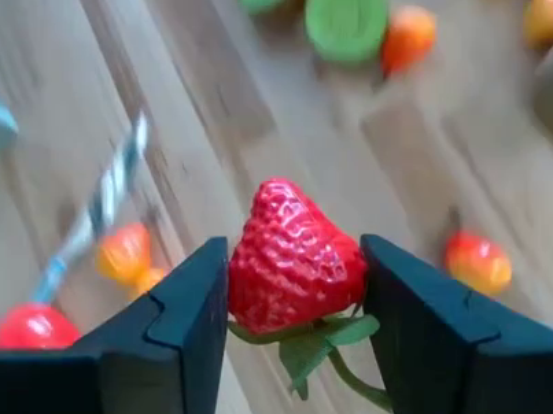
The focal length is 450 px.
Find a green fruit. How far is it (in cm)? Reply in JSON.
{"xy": [347, 3], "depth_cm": 25.6}
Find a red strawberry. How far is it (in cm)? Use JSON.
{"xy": [298, 266], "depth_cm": 9.1}
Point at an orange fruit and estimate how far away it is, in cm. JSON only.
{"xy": [410, 32], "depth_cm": 25.5}
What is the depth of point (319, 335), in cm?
9.3
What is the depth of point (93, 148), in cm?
30.5
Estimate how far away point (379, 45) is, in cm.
26.3
